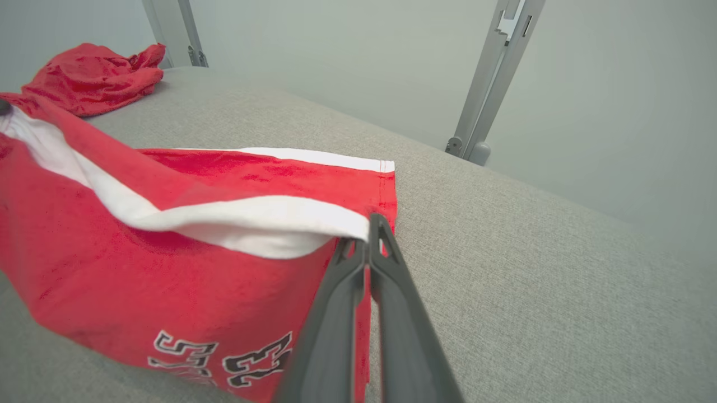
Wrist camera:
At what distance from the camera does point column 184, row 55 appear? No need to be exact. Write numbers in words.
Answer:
eighty-seven centimetres
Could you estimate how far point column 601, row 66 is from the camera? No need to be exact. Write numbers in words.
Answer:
forty-three centimetres
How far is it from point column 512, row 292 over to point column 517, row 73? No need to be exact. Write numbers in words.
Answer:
forty-five centimetres
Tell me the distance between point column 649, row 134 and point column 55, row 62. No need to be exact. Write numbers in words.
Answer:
ninety-three centimetres
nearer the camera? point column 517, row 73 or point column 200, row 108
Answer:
point column 200, row 108
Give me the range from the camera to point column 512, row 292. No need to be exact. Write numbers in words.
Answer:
twenty-two centimetres
